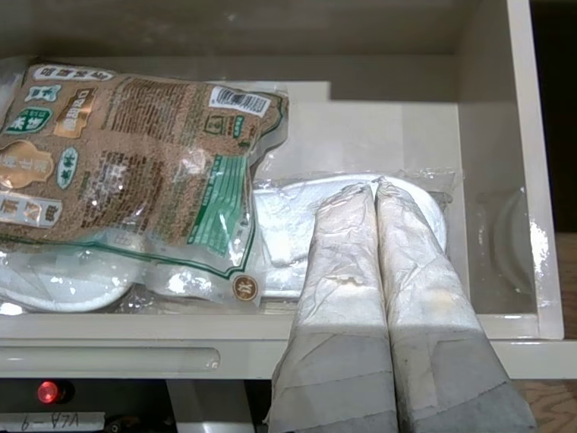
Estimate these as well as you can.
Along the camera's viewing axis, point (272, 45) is 49 cm out.
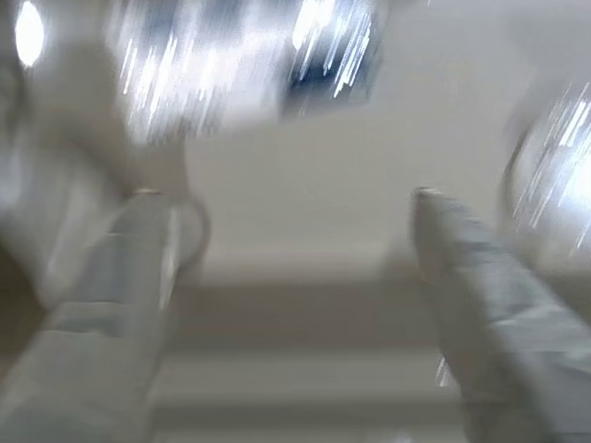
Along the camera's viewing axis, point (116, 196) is 50 cm out.
